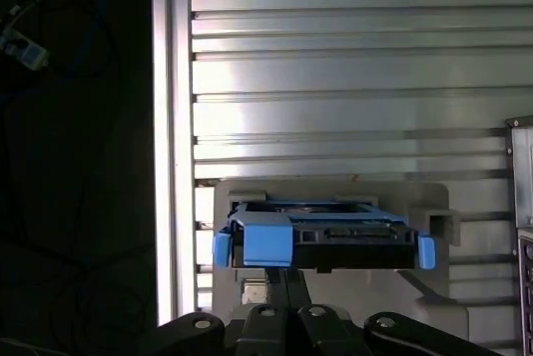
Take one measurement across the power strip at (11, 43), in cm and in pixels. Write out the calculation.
Actual size: about 7.2 cm
Edge pixels: (5, 53), (18, 33)
Size in the image = sqrt((18 - 5)^2 + (53 - 33)^2) = 24 px
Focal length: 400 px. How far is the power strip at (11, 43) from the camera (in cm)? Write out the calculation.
Depth = focal length * actual size / size in the image = 400 * 7.2 / 24 = 120.0 cm
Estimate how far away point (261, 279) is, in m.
0.347
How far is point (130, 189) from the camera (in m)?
1.187
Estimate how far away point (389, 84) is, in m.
0.376
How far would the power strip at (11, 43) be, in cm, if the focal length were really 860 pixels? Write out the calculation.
Depth = focal length * actual size / size in the image = 860 * 7.2 / 24 = 258.0 cm
